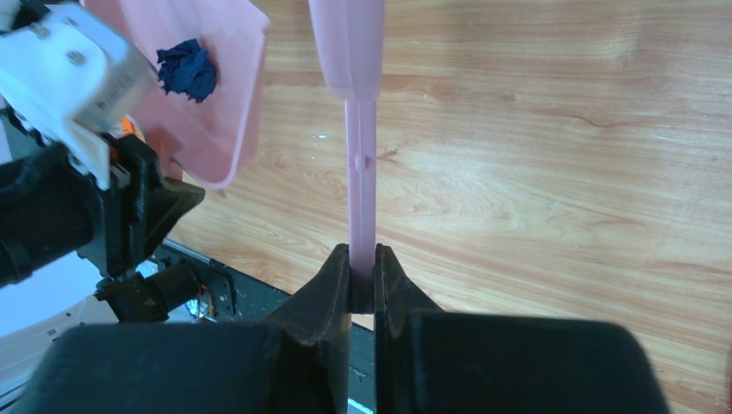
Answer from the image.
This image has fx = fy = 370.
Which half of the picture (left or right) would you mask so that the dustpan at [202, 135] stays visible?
Right.
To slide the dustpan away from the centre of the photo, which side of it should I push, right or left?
Right.
